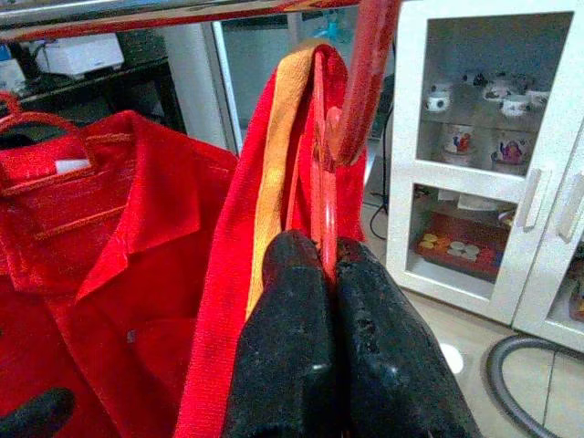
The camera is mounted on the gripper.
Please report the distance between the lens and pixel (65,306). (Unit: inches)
12 in
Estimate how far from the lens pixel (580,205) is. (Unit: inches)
26 in
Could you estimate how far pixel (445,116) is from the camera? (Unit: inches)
32 in
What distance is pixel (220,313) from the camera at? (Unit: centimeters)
13 cm
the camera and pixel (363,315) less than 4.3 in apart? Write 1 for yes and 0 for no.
1
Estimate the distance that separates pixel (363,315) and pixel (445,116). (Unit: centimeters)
84 cm
